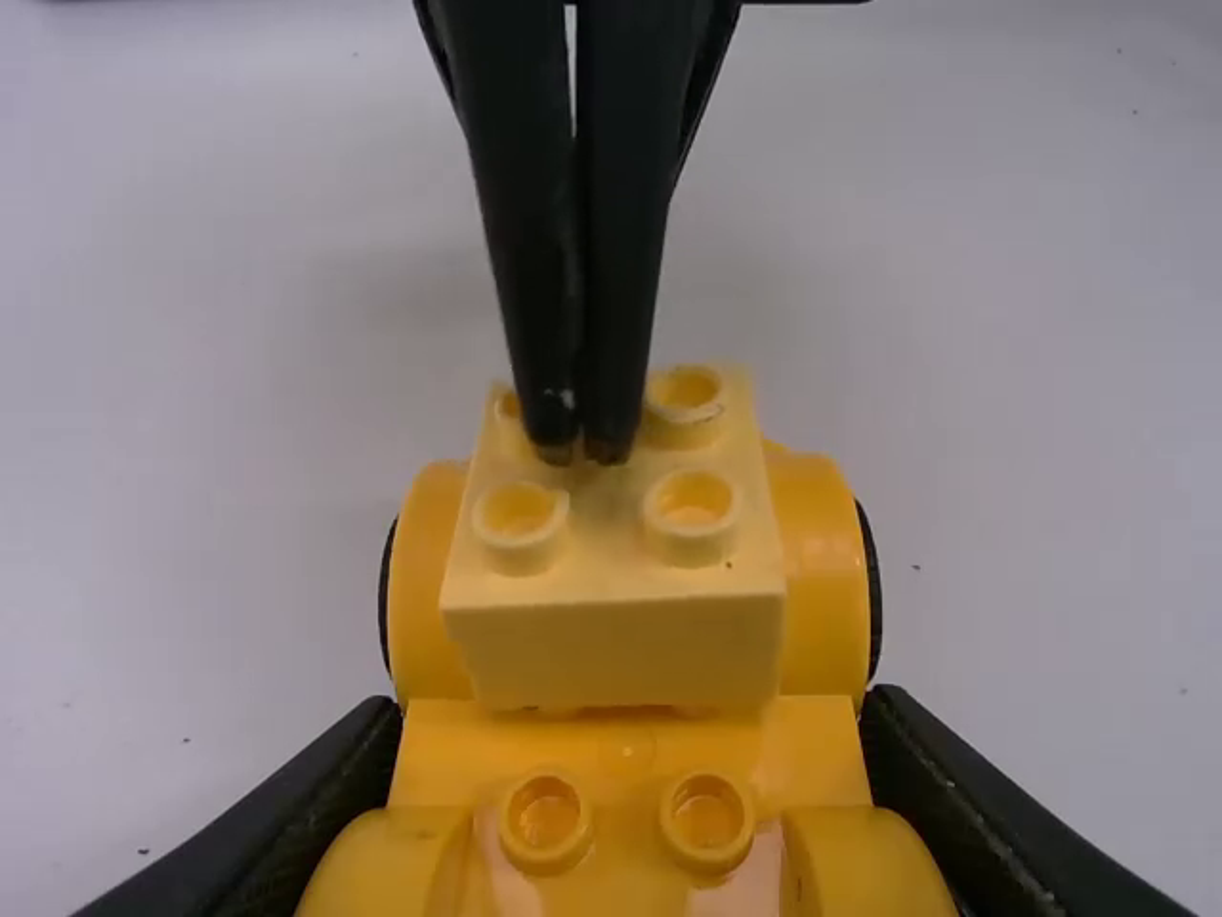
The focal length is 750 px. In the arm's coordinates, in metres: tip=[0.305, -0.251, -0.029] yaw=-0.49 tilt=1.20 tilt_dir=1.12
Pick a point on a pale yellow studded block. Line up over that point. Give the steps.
Pale yellow studded block: at (621, 640)
Where the gripper would land: (631, 736)
Offset right in the image ≈ 0.002 m
Offset up in the image ≈ -0.002 m
Image right, in the arm's axes = (cos(yaw), sin(yaw)) = (cos(-0.49), sin(-0.49)) = (0.882, -0.471)
Image up, in the arm's axes = (-sin(yaw), cos(yaw)) = (0.471, 0.882)
Move = offset right × image right + offset up × image up = 0.002 × (0.882, -0.471) + (-0.002) × (0.471, 0.882) = (0.001, -0.003) m
New position = tip + move = (0.305, -0.251) + (0.001, -0.003) = (0.306, -0.254) m
Distance to move = √(0.001² + (-0.003)²) = 0.003 m
Lined up to begin with (within 0.02 m)? 0.003 < 0.02, so yes
